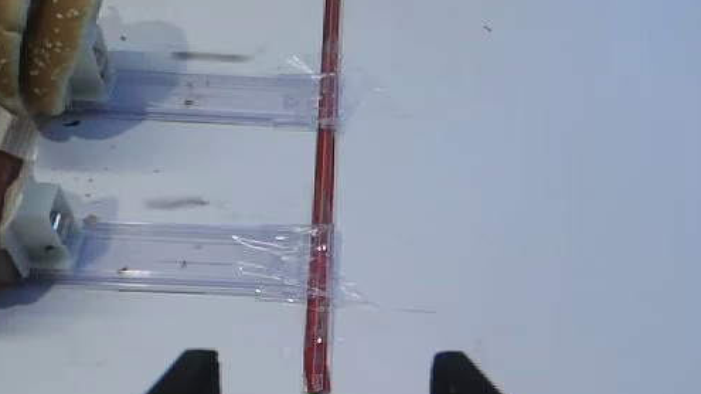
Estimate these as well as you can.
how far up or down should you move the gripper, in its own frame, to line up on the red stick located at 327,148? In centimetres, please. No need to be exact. down: 4
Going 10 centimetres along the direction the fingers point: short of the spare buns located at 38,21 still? yes
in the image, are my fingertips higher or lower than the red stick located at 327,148 lower
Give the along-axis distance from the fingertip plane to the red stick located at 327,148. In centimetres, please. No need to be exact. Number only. 25
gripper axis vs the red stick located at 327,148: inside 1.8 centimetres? no
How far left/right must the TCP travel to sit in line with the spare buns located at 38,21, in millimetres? left: 133
